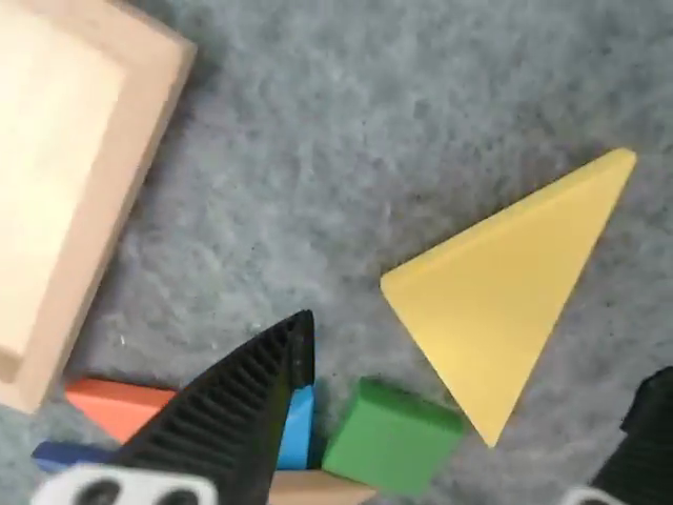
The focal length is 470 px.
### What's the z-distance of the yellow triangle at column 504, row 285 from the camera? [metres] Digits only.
0.134

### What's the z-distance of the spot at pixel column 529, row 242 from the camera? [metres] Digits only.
0.128

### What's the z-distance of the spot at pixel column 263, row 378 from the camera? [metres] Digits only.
0.101

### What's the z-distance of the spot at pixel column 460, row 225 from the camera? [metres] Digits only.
0.133

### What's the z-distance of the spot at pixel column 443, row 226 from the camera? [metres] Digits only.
0.133

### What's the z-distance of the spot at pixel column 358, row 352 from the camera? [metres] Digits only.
0.151

